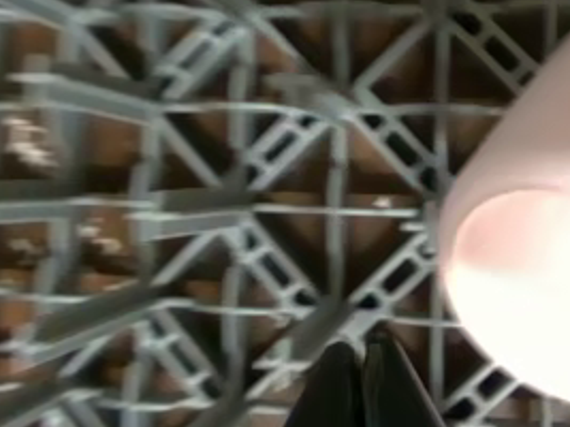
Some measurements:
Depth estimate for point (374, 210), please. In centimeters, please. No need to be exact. Estimated at 25 centimeters.
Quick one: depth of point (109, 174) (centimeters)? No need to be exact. Looks like 29 centimeters.
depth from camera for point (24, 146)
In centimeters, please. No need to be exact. Around 30 centimeters.
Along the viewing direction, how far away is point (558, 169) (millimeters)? Looks like 145 millimeters.
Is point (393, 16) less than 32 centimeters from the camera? yes
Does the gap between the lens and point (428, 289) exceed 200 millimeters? yes
